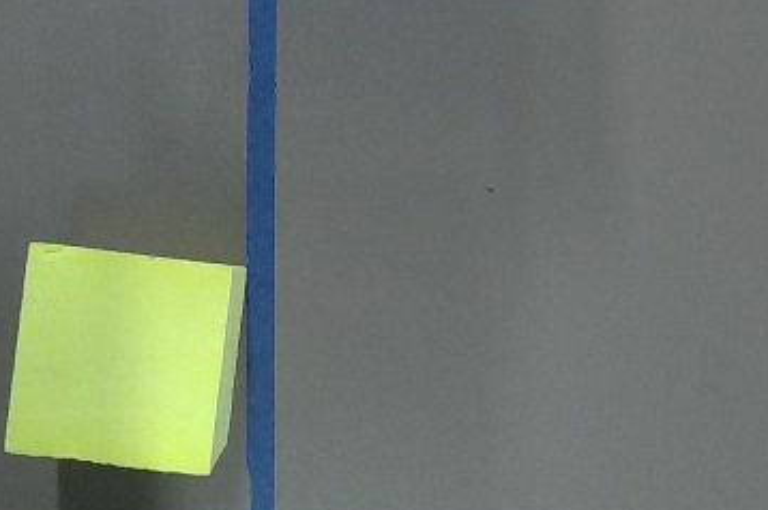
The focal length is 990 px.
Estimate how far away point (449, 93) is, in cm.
35.1
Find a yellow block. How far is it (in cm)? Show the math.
Position in the image: (121, 356)
Opposite edges: (113, 465), (138, 256)
Size in pixels = sqrt((138 - 113)**2 + (465 - 256)**2) = 210 px
Actual size ~ 6.1 cm
Distance from the camera = focal length * actual size / size in pixels = 990 * 6.1 / 210 = 28.8 cm
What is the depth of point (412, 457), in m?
0.351
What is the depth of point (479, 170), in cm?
35.2
